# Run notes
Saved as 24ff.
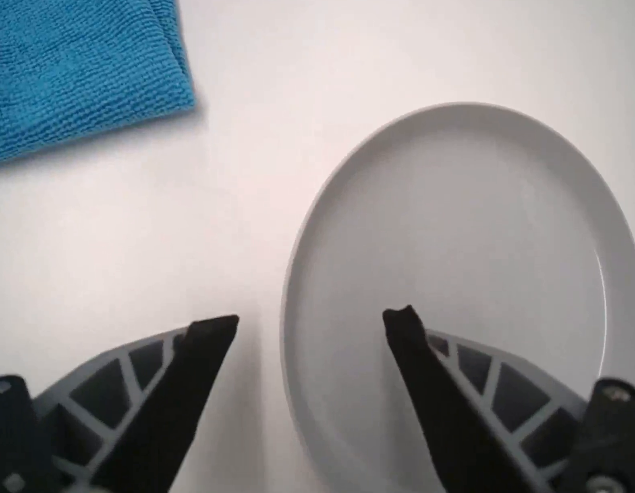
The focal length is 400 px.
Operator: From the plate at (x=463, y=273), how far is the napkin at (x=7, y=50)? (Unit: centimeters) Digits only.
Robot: 20.6
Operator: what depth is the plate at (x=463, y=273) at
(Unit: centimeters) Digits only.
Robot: 17.6
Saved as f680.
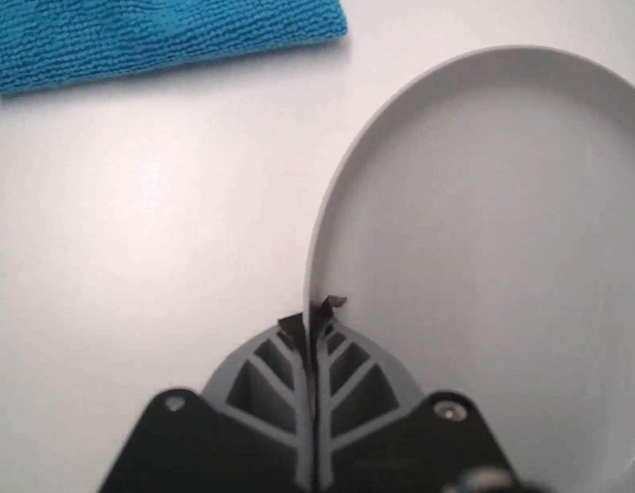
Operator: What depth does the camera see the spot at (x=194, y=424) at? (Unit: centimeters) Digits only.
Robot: 6.8
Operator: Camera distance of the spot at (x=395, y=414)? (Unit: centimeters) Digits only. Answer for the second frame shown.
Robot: 7.2
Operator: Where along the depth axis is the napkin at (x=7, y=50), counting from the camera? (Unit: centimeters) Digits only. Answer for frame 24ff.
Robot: 12.1
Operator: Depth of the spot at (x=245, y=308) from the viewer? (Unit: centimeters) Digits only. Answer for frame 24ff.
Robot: 15.0
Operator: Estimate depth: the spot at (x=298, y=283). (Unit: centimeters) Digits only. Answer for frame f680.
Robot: 13.2
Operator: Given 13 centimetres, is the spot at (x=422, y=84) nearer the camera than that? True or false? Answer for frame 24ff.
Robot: false
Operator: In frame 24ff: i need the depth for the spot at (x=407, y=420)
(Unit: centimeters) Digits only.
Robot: 16.1
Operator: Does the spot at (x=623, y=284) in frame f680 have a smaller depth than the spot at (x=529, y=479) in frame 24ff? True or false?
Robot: false
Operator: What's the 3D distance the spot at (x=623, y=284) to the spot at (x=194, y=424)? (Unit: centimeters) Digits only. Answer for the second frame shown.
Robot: 16.7
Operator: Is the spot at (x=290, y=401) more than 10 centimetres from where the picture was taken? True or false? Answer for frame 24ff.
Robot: true
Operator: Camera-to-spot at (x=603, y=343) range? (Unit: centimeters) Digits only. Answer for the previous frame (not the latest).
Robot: 19.2
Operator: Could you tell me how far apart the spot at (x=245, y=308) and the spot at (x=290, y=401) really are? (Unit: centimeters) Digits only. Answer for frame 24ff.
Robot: 3.8
